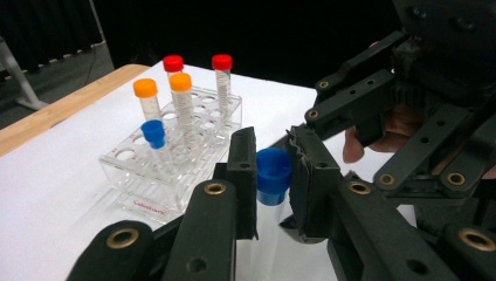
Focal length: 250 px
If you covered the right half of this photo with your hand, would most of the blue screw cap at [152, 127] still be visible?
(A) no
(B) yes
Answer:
B
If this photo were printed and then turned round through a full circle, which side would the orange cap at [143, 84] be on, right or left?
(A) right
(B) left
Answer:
B
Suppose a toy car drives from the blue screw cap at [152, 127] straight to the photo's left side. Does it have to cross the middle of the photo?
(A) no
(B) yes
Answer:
A
